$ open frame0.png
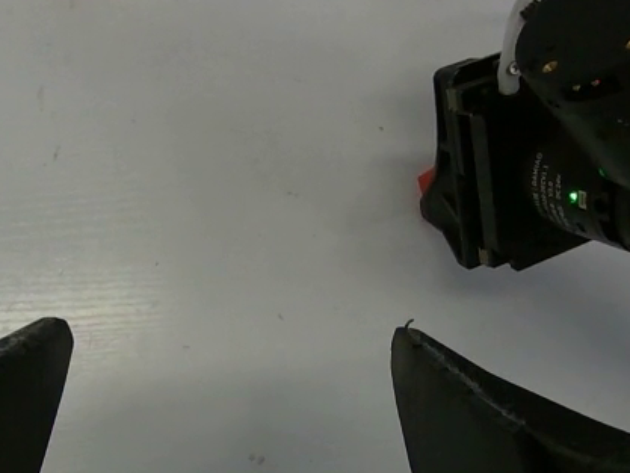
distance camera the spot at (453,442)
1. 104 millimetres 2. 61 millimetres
1
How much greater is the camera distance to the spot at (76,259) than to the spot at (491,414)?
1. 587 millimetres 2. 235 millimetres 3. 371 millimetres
2
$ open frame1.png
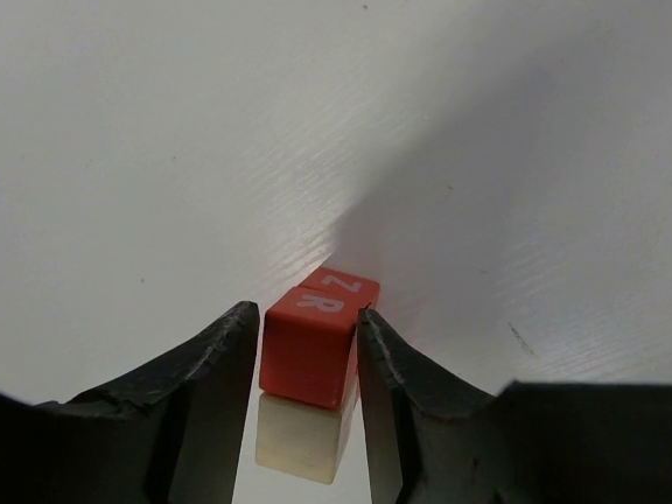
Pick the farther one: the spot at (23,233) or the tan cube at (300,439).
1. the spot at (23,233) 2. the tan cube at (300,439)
1
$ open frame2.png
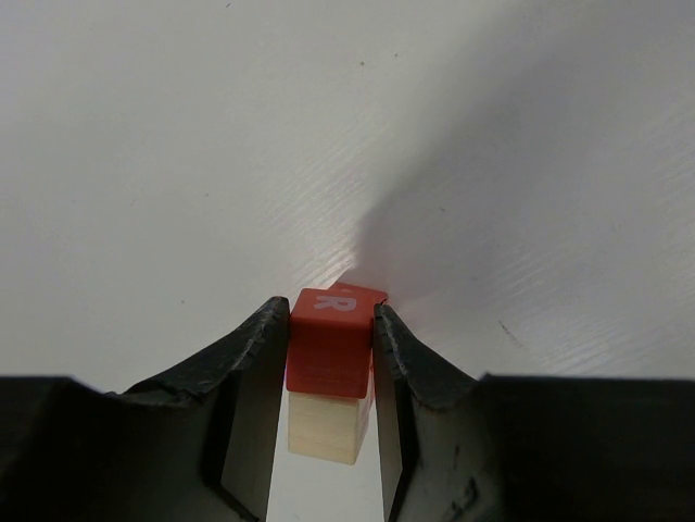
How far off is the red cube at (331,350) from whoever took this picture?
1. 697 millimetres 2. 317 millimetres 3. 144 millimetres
3
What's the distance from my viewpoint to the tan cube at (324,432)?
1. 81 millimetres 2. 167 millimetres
2
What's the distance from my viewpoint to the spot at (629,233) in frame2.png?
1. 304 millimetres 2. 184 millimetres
2
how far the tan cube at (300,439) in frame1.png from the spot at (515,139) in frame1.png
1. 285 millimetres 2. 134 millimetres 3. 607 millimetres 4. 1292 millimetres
2
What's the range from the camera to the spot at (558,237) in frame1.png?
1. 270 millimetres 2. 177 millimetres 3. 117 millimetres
2
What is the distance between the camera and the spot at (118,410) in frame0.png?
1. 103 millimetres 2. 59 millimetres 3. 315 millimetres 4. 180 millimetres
3
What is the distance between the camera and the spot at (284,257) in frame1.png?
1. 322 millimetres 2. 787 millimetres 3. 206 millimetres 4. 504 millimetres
3
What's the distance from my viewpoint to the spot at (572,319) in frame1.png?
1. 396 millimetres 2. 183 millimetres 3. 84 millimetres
2
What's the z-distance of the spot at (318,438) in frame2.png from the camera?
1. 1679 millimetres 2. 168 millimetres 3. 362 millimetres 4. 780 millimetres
2
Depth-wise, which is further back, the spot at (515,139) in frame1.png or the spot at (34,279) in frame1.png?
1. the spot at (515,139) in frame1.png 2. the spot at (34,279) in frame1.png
2
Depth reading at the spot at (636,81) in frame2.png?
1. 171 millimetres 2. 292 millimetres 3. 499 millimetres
1
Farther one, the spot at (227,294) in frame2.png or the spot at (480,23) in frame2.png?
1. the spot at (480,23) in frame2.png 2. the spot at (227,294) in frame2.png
2
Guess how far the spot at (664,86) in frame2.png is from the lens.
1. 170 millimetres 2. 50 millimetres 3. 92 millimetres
1
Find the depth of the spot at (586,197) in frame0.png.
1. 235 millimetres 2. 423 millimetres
1
